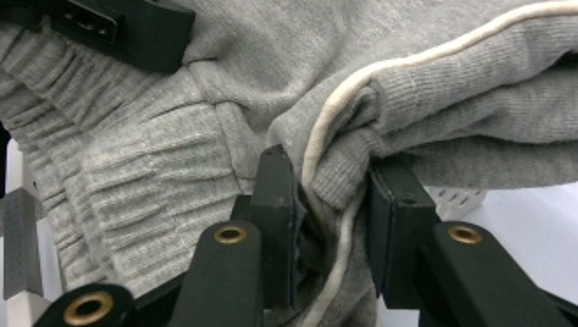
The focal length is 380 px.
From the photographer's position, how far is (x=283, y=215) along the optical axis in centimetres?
6.5

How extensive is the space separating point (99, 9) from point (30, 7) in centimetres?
1.8

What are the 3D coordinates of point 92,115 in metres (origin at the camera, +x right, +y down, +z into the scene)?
(-0.064, -0.016, 0.125)

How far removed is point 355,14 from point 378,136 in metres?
0.041

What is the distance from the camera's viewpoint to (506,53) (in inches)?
2.65

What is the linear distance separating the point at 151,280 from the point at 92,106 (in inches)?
2.42

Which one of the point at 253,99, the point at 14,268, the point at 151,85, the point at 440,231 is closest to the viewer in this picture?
the point at 440,231

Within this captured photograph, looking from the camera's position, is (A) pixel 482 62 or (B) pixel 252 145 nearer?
(A) pixel 482 62

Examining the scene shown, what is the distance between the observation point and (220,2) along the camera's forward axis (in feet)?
0.345

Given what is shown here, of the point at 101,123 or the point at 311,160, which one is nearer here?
the point at 311,160

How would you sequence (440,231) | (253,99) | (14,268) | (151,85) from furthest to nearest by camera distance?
(14,268) > (151,85) > (253,99) > (440,231)

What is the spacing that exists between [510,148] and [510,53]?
0.098 feet

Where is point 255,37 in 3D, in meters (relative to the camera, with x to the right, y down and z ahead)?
(-0.009, -0.035, 0.104)

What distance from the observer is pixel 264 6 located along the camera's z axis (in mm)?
105

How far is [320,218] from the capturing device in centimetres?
8.0

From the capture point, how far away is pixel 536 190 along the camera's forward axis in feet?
0.954

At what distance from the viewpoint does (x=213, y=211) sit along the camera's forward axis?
10.3 cm

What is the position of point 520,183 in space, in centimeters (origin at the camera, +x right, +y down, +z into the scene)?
(5.6, 0.5, 9.1)

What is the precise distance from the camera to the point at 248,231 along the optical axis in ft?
0.200

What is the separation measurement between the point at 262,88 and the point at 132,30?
0.042m

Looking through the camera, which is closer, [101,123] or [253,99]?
[253,99]

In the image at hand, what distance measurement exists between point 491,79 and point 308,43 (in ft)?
0.157

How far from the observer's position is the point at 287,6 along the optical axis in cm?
10.4
